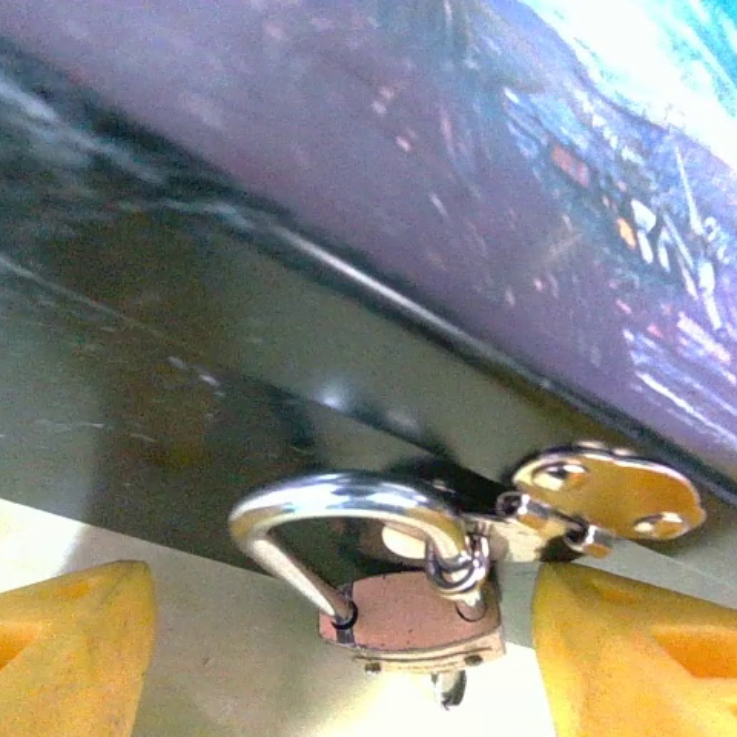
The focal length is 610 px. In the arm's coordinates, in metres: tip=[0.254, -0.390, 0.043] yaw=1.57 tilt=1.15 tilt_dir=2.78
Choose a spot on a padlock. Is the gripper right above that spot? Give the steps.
Padlock: at (423, 618)
Where the gripper would land: (343, 556)
Error right in the picture: about 0.010 m
Error up in the picture: about -0.009 m
Picture right, in the arm's axes = (cos(yaw), sin(yaw)) = (cos(1.57), sin(1.57)) = (0.001, 1.000)
Picture up, in the arm's axes = (-sin(yaw), cos(yaw)) = (-1.000, 0.001)
Move = error right * picture right + error up * picture up = 0.010 * (0.001, 1.000) + (-0.009) * (-1.000, 0.001) = (0.009, 0.010) m
Target = tip + move = (0.254, -0.390) + (0.009, 0.010) = (0.263, -0.380) m
Length of the move = sqrt(0.009^2 + 0.010^2) = 0.013 m
Lined up (within 0.02 m)? 0.013 < 0.02, so yes
